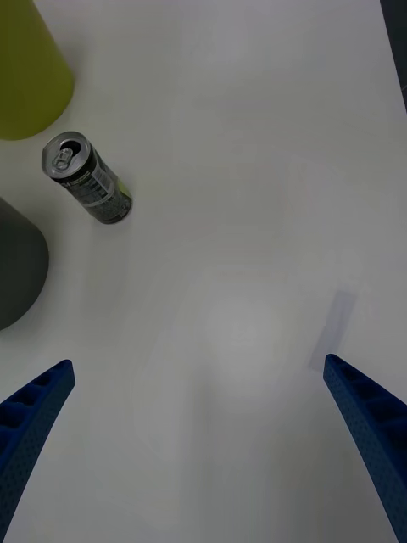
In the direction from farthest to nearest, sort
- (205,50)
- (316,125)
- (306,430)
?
(205,50)
(316,125)
(306,430)

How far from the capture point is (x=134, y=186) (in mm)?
414

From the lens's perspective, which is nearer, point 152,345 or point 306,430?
point 306,430

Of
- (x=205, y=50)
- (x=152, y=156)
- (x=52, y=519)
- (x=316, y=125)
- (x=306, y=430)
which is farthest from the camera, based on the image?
(x=205, y=50)

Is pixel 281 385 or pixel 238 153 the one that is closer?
pixel 281 385

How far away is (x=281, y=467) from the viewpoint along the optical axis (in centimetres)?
29.4

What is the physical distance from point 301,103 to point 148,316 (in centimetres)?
31.1

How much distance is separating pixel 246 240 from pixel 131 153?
0.641 ft

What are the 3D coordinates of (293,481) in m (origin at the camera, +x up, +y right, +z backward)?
(-0.182, 0.080, -0.289)

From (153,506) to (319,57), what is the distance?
53.5 cm

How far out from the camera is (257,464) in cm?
29.9

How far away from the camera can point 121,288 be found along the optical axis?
0.38 meters

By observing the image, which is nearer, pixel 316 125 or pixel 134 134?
pixel 316 125

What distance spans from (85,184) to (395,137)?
1.097 feet

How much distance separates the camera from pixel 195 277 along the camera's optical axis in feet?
1.19

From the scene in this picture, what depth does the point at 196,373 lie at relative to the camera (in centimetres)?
33.3

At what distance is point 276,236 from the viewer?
356 millimetres

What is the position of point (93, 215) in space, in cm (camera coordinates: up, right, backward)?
(6.7, -12.5, -38.2)

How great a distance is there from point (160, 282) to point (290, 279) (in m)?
0.14

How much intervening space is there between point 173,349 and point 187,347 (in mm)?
16

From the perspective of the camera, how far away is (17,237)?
1.173ft

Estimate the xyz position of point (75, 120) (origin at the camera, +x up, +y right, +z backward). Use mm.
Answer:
(217, -179, -467)

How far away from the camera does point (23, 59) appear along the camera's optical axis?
0.40 meters
